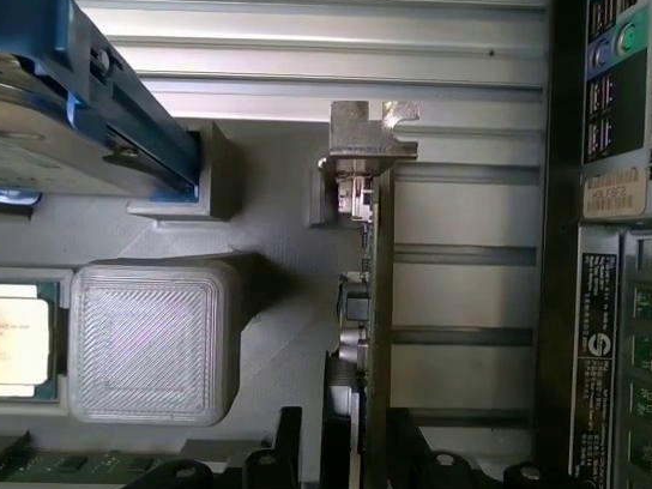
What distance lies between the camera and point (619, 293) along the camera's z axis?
0.214 meters

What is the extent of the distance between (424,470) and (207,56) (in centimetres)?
20.3

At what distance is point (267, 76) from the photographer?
227 mm

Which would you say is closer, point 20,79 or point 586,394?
point 20,79

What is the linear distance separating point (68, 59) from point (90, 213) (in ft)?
0.505

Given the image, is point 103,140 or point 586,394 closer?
point 103,140

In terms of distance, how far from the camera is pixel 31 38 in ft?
0.221

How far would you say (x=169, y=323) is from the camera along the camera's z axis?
0.078m

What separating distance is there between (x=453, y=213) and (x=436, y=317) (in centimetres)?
5.0

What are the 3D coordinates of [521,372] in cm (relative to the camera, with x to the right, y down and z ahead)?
(9.4, 6.2, 23.1)

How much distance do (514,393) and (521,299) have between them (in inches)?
1.80

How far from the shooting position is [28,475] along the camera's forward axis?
0.190 meters

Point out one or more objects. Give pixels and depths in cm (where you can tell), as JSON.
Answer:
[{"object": "hard drive", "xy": [34, 103], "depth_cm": 8.6}, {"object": "gpu", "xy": [380, 307]}, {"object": "pale sticker", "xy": [613, 193], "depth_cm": 19.3}]

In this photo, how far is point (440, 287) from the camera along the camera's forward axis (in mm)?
230

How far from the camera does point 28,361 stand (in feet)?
0.649

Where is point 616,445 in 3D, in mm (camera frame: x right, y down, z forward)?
(129, 89, 212)

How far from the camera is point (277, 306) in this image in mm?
220
